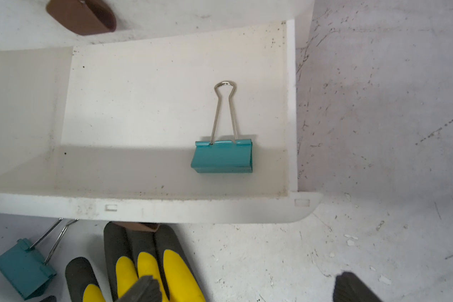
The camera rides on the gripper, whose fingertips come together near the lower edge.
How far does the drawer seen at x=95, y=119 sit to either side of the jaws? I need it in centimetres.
Something like 15.7 centimetres to the left.
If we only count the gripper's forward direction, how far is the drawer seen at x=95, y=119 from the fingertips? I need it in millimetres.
Estimated 174 millimetres.
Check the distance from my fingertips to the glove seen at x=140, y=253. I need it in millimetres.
My estimate: 143 millimetres.
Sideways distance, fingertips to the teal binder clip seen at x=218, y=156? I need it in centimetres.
That's 2.4 centimetres to the left.
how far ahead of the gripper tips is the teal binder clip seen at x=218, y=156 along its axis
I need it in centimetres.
12.4 centimetres more.
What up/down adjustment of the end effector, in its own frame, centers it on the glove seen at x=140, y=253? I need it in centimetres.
The gripper should go 7.7 centimetres down.
